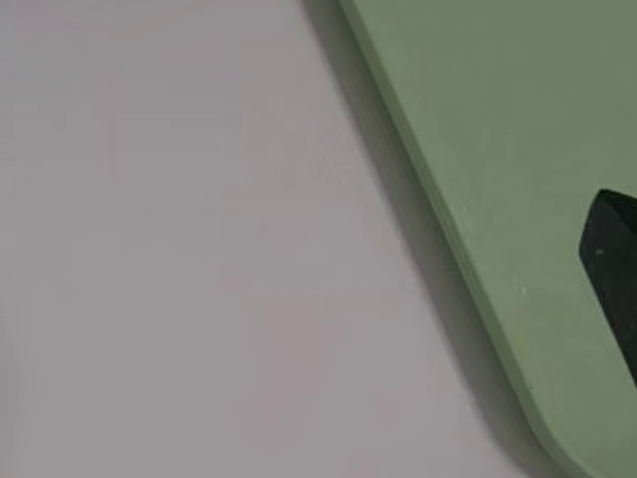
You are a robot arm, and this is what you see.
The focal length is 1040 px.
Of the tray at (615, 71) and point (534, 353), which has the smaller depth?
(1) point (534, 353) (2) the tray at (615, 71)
(1) point (534, 353)
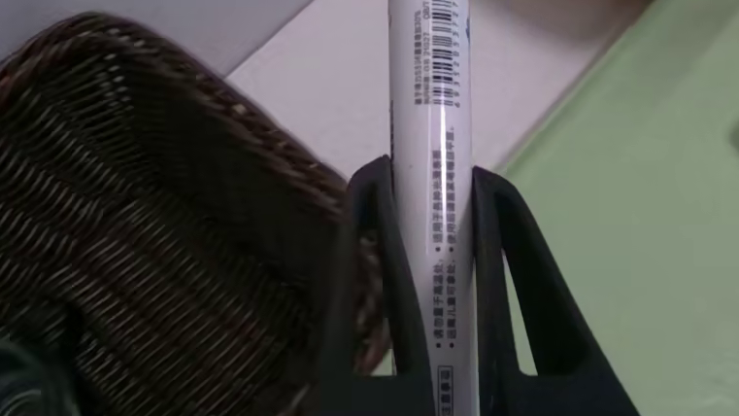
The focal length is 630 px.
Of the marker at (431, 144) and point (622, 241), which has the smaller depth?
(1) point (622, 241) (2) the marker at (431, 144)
(2) the marker at (431, 144)
